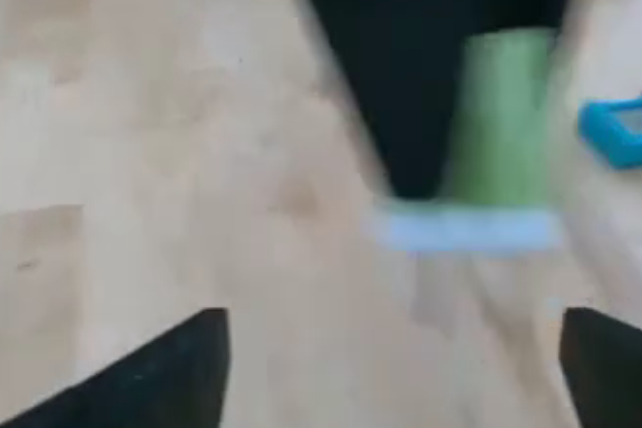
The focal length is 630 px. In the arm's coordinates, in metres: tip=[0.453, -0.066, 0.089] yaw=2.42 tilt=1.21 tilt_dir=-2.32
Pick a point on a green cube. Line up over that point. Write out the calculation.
Green cube: at (504, 139)
Going straight down, the gripper lands at: (391, 328)
Error right in the picture ≈ 0.014 m
Error up in the picture ≈ 0.011 m
Picture right, in the arm's axes = (cos(yaw), sin(yaw)) = (cos(2.42), sin(2.42)) = (-0.751, 0.661)
Picture up, in the arm's axes = (-sin(yaw), cos(yaw)) = (-0.661, -0.751)
Move = error right * picture right + error up * picture up = 0.014 * (-0.751, 0.661) + 0.011 * (-0.661, -0.751) = (-0.018, 0.001) m
Goal = tip + move = (0.453, -0.066) + (-0.018, 0.001) = (0.435, -0.065) m
Length of the move = sqrt((-0.018)^2 + 0.001^2) = 0.018 m
Lined up already (within 0.02 m)? 0.018 < 0.02, so yes
